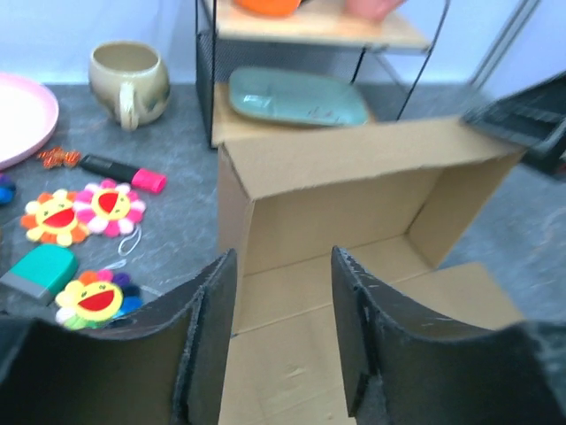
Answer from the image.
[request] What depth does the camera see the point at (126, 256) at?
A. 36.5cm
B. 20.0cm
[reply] A
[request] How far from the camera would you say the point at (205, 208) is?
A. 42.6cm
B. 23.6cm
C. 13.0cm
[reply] A
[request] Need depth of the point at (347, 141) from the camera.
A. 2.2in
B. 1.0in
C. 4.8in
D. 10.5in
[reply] D
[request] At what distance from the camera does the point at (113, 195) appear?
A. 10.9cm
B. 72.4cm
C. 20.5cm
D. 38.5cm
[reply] D
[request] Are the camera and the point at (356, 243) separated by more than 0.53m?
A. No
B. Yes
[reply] A
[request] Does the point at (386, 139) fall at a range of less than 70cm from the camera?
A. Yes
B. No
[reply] A
